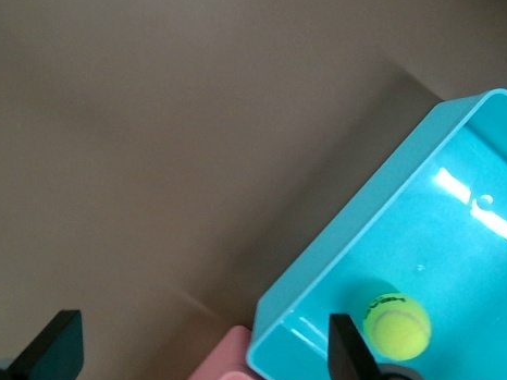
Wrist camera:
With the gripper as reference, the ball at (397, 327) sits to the right.
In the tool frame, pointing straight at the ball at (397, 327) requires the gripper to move down.
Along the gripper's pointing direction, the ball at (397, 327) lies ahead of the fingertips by 229 mm.
